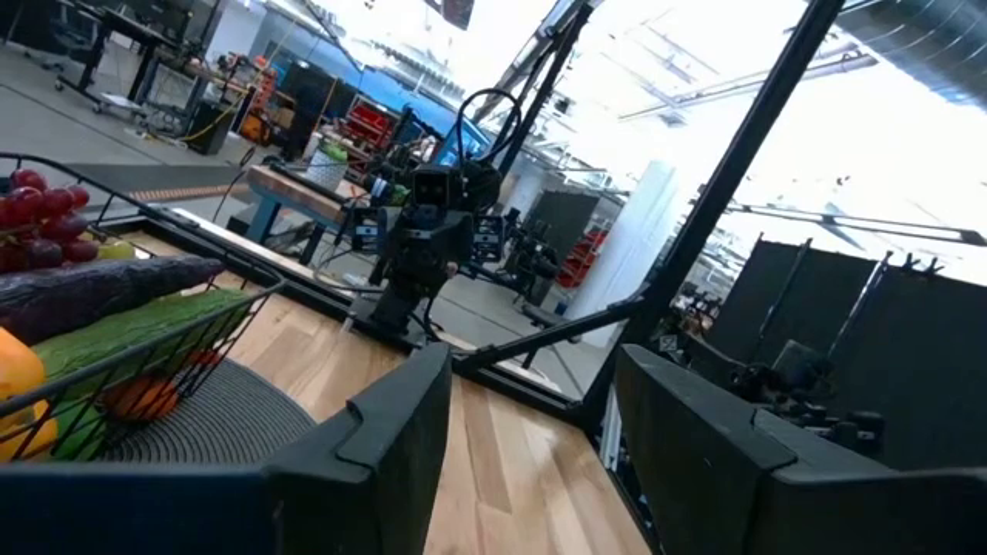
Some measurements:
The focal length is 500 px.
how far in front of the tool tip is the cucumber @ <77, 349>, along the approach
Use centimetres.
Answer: Roughly 14.9cm ahead of the tips.
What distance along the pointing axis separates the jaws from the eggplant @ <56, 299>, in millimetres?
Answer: Looks like 159mm.
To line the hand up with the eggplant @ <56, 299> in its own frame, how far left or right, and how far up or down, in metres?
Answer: Move 0.257m to the left and 0.048m down.
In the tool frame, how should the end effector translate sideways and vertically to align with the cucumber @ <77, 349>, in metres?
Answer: The gripper should go 0.245m to the left and 0.074m down.
